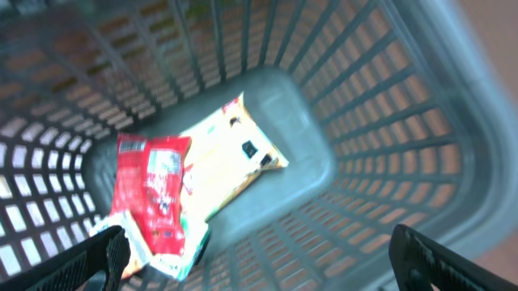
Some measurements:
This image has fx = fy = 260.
If a divider is placed between the barcode located at (128, 145) and the packet located at (232, 152), on which side of it in the image does the barcode located at (128, 145) end up, right or left?
left
If I drag the packet located at (232, 152) straight away from the barcode located at (128, 145), which way does it move in the image, right or left?
right
